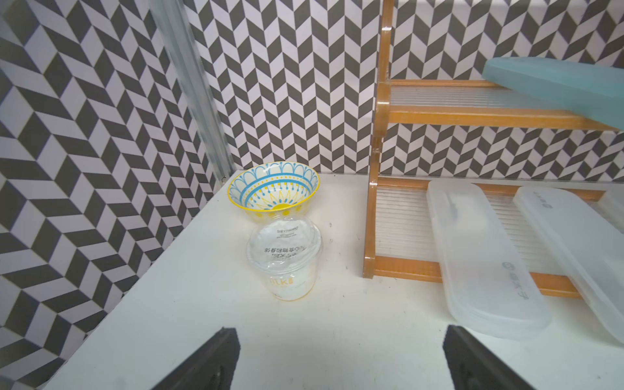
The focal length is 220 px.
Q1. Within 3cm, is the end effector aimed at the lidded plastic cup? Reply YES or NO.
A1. NO

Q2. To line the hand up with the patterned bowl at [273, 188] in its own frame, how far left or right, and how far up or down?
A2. left: 9cm; down: 6cm

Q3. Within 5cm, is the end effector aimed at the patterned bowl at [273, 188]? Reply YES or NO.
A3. NO

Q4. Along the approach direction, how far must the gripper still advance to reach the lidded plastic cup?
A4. about 9cm

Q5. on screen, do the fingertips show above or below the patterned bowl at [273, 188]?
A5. below

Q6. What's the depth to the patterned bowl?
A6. about 38cm

